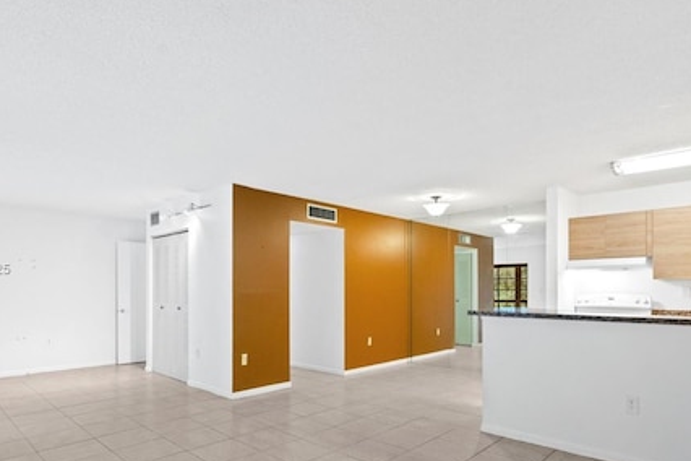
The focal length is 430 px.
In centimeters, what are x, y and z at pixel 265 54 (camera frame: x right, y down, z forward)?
(-43, -90, 230)

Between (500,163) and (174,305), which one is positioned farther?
(174,305)

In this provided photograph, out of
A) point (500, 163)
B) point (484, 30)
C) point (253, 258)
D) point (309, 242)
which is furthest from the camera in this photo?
point (309, 242)

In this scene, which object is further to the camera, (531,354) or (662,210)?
(662,210)

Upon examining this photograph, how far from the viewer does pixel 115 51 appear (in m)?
2.23

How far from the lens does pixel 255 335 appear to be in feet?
16.8

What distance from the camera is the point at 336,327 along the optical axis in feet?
20.8

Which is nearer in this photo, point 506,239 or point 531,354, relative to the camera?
point 531,354

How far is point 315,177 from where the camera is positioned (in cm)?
481

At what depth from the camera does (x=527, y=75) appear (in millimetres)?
2632

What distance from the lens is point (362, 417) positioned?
13.6ft

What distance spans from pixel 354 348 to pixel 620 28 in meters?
5.15

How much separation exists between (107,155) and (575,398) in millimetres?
4528

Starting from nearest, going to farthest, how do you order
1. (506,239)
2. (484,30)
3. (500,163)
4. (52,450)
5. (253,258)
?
(484,30) → (52,450) → (500,163) → (253,258) → (506,239)

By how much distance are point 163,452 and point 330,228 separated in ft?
12.5

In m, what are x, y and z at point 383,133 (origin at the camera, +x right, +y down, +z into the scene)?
(0.29, -0.76, 3.56)

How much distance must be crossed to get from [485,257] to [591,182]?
5.29 meters

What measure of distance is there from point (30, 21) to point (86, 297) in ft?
19.8

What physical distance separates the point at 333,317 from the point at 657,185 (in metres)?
4.36

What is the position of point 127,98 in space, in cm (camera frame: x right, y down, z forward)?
(-141, -84, 276)

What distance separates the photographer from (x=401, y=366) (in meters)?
6.99

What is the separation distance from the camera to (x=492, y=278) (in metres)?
10.5

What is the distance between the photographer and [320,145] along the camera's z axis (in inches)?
148
